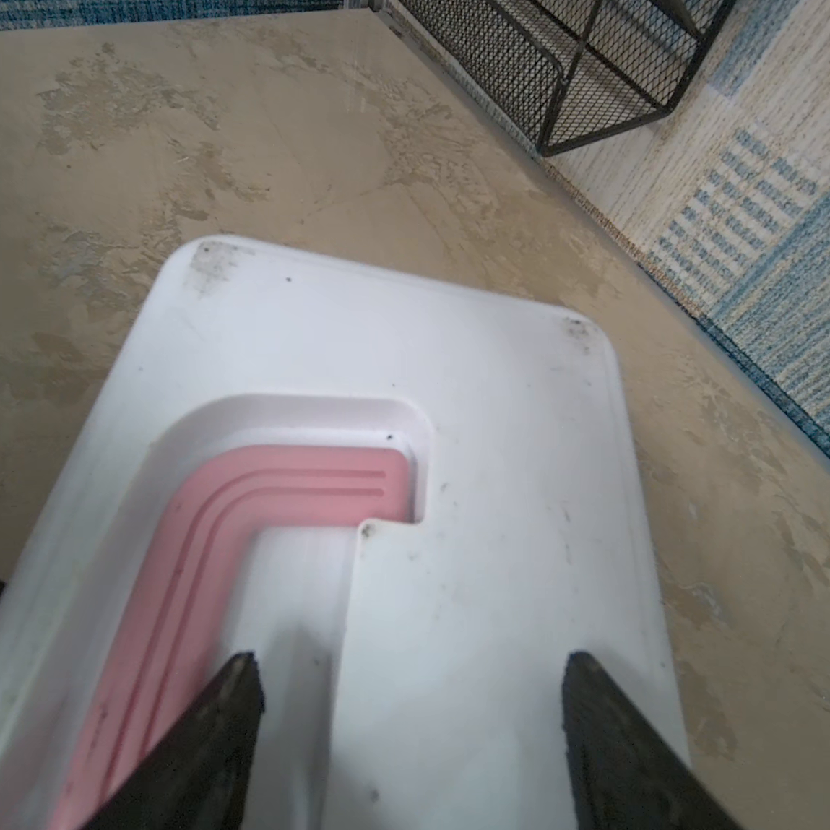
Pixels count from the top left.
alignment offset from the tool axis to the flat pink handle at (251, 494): 4 cm left, then 2 cm up
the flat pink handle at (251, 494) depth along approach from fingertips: 3 cm
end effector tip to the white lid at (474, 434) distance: 6 cm
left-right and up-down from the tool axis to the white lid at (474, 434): 2 cm right, then 3 cm up
